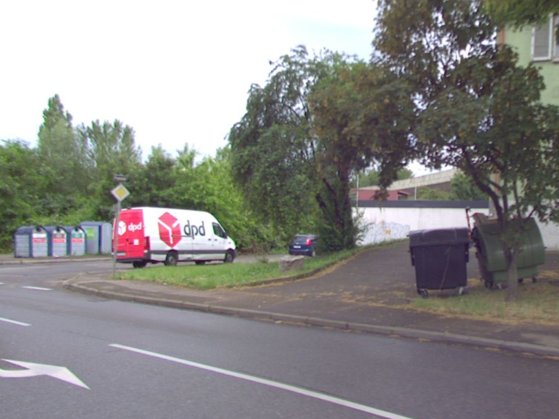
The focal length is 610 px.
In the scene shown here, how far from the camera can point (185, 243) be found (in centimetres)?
2846

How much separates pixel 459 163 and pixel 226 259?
1898 cm

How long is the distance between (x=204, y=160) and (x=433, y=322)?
133 ft

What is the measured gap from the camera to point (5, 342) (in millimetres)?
9831

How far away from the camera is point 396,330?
9.37 m

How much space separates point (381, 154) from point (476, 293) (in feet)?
11.6

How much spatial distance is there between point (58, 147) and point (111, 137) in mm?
4105

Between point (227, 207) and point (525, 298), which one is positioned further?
point (227, 207)

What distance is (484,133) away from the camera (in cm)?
1063

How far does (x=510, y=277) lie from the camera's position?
1144 cm

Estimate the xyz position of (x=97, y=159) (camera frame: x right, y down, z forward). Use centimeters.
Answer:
(-1303, -350, 4720)

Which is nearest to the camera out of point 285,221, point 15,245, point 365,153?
point 365,153

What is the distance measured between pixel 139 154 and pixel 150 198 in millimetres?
8940

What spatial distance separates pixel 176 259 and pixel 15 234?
57.9ft

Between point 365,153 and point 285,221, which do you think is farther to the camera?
point 285,221

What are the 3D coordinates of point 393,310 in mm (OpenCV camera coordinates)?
(2244, 1918, 11650)

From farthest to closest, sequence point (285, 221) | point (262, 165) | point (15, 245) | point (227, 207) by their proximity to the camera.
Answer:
point (227, 207) > point (15, 245) > point (262, 165) > point (285, 221)

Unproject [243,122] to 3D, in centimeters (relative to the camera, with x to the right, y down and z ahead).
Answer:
(-117, -292, 2163)

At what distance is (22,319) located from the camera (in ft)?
41.4

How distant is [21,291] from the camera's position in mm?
19000

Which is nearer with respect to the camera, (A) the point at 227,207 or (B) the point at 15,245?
(B) the point at 15,245

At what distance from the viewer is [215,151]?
72586 millimetres

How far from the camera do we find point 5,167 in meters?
41.0
